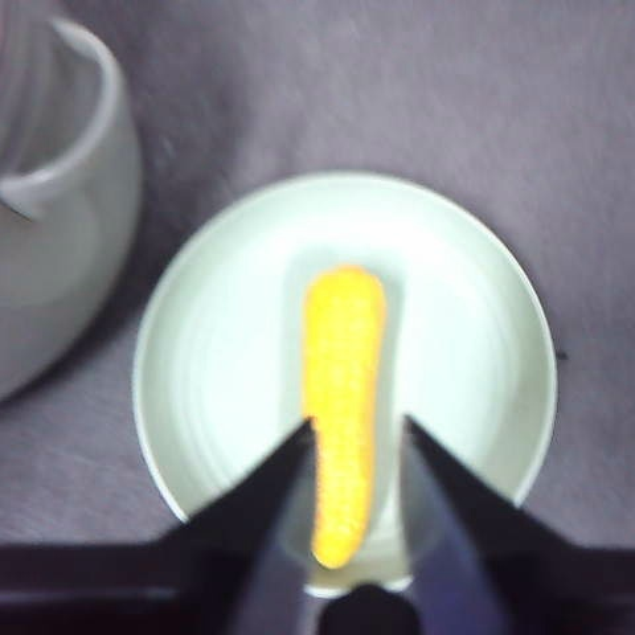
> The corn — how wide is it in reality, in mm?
31
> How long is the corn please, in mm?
136
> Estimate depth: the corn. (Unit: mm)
280
